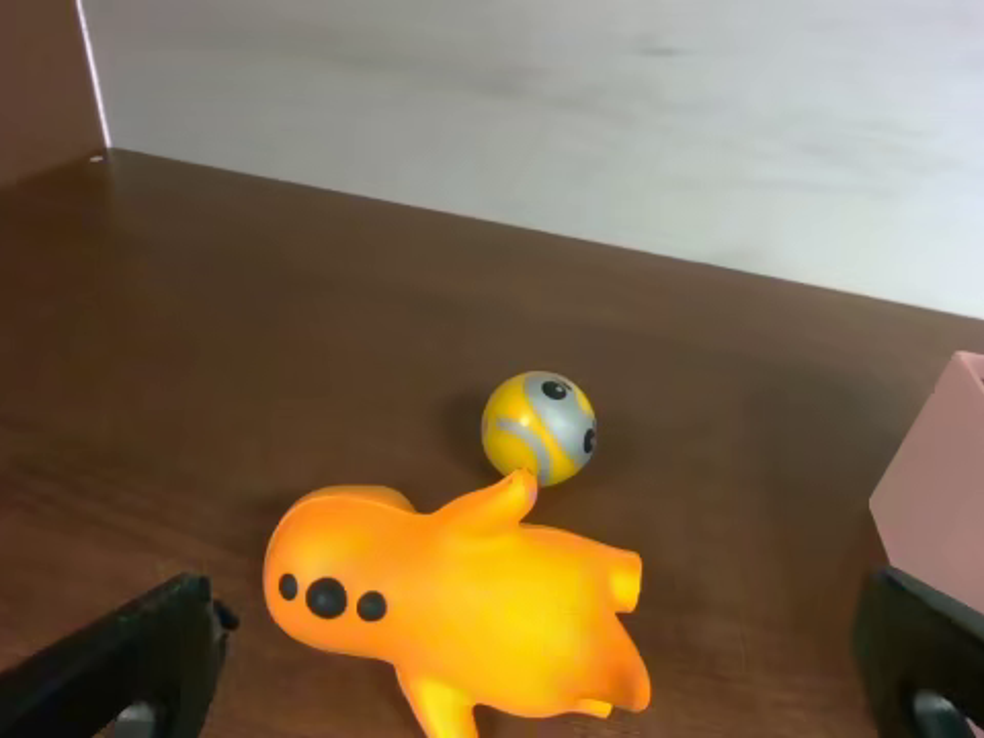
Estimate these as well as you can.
Does the ball have a width smaller than 0.04 m? Reply YES or NO.
NO
Which way does the ball have to go in the picture to reach the smooth orange animal? Up or down?
Down
